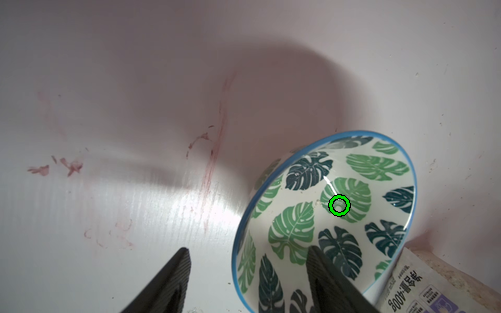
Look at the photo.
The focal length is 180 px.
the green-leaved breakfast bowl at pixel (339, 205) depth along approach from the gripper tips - 5.2 centimeters
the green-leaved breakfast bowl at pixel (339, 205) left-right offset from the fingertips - 7.7 centimeters right
